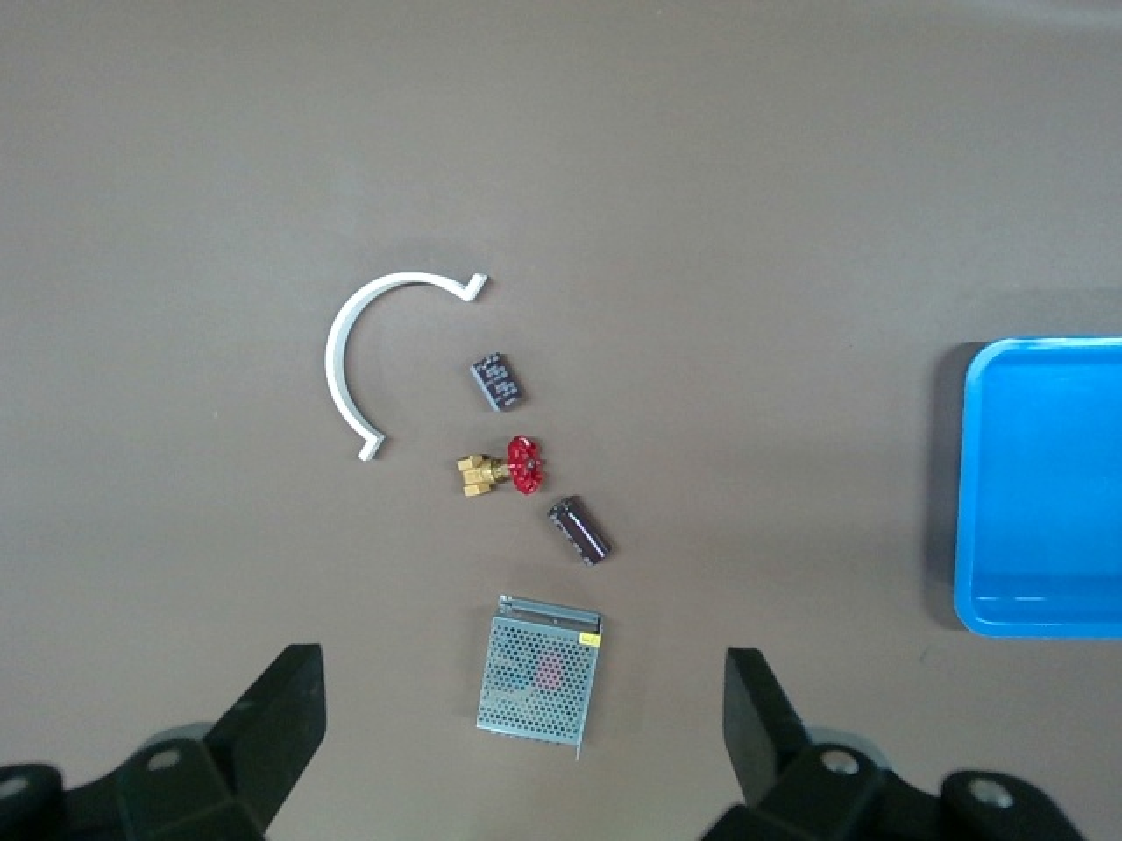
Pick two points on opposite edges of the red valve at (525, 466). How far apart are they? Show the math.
Actual span ≈ 4.9 cm
Edge pixels: (525, 437), (525, 493)
Apparent span = 493 − 437 = 56 px
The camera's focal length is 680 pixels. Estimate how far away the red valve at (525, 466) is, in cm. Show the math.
Depth = focal length × actual span ÷ apparent span = 680 × 4.9 ÷ 56 = 59.5 cm
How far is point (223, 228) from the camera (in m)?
0.622
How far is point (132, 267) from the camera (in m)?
0.630
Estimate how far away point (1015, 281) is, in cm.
59.3
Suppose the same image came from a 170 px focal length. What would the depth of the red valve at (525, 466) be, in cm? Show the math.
Depth = focal length × actual span ÷ apparent span = 170 × 4.9 ÷ 56 = 14.9 cm
